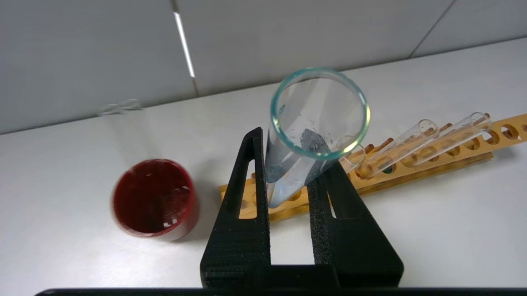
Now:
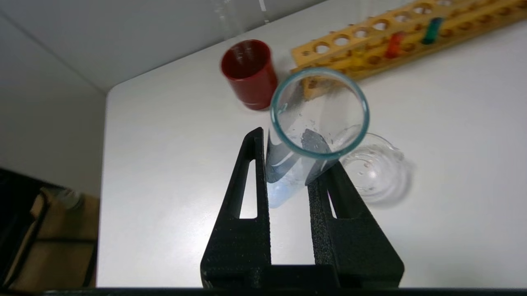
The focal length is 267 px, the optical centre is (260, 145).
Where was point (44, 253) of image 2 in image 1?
out of view
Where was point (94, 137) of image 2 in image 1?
out of view
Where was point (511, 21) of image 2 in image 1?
[453, 169]
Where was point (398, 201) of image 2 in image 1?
out of view
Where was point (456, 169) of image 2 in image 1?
out of view
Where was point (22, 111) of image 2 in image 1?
out of view
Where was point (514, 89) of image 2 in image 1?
[453, 255]
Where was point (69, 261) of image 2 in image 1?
out of view
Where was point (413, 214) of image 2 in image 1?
out of view
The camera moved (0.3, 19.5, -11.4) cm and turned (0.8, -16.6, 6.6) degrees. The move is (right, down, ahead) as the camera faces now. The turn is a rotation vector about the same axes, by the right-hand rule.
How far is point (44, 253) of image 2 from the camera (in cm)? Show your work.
Match in image 1: out of view, so can't triangulate
Depth ≈ 148.5 cm
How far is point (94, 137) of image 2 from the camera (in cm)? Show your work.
Match in image 1: out of view, so can't triangulate
Depth ≈ 74.5 cm
